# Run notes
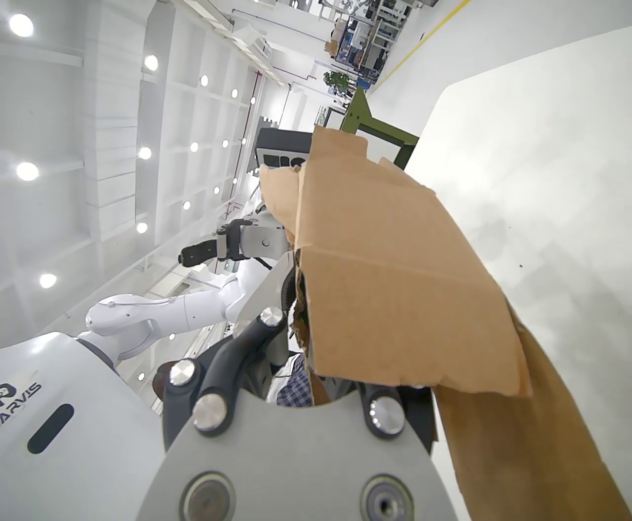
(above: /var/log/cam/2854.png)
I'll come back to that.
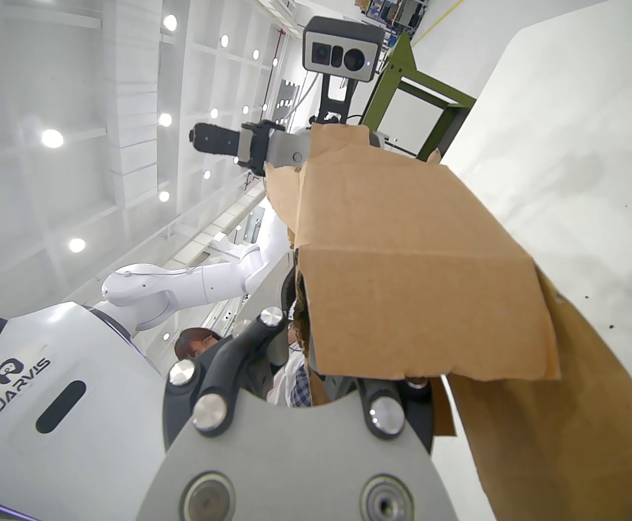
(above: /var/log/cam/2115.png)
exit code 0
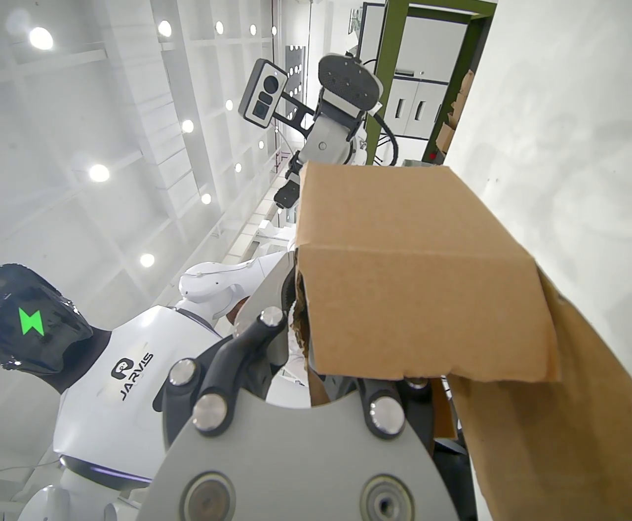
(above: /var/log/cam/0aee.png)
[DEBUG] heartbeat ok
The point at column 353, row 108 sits 0.7 feet from the camera.
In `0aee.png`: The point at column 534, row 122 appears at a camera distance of 0.8 feet.
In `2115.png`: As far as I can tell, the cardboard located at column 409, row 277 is 0.2 feet from the camera.
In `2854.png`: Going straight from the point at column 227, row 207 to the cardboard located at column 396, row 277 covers 24.2 feet.
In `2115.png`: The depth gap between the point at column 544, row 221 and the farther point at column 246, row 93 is 17.3 feet.
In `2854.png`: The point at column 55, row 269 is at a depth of 10.8 feet.
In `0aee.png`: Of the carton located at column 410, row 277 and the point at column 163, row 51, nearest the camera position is the carton located at column 410, row 277.
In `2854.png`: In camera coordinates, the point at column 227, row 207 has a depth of 22.7 feet.
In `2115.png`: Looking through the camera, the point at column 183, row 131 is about 14.2 feet away.
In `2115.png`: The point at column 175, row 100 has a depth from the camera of 13.0 feet.
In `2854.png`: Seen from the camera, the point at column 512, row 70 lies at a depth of 0.9 feet.
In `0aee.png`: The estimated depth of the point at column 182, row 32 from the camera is 11.7 feet.
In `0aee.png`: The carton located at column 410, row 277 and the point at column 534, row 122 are 1.1 feet apart.
